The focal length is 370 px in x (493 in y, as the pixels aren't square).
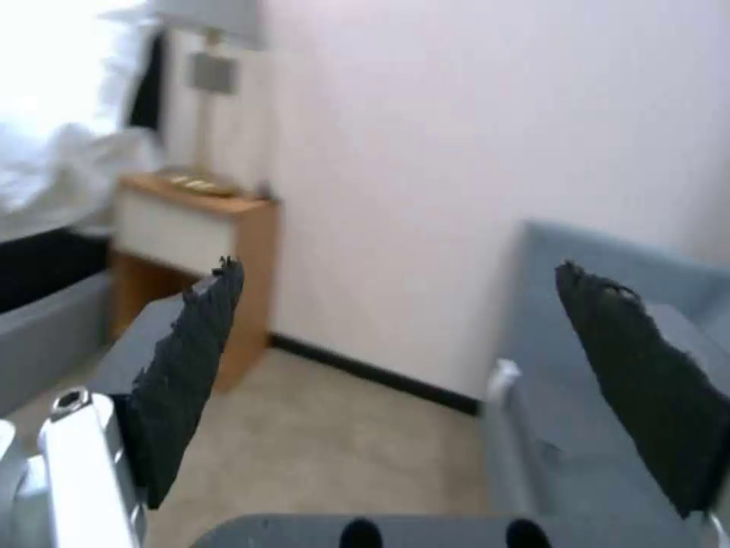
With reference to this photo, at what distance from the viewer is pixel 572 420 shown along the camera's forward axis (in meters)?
0.761

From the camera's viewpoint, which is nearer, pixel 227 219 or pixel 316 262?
pixel 227 219

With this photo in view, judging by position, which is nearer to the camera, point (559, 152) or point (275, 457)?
point (275, 457)

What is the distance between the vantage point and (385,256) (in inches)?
51.73

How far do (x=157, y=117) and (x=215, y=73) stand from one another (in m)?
0.256

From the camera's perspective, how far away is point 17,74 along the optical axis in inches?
39.60

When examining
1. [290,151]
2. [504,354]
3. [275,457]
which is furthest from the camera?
[290,151]

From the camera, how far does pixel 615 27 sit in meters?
1.071

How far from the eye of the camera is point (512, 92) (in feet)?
3.785

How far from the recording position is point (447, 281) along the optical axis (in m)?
1.288

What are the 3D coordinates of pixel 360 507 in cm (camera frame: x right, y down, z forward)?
(-1.3, 43.3, 90.7)

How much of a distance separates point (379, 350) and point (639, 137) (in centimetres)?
97.0

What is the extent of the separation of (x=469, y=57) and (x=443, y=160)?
248 millimetres

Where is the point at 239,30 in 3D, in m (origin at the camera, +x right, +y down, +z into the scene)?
(-0.353, -0.508, 1.024)

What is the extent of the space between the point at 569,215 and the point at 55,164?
4.558ft

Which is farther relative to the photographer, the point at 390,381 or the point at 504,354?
the point at 390,381

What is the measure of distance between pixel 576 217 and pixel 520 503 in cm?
76.4

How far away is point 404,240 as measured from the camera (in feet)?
4.245

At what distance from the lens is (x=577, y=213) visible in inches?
46.21

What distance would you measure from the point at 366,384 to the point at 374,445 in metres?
0.275

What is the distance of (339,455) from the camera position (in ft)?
3.391

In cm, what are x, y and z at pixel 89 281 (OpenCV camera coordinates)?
(-82.2, 1.9, 108.8)

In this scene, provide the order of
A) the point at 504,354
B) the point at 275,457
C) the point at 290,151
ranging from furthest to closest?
1. the point at 290,151
2. the point at 504,354
3. the point at 275,457
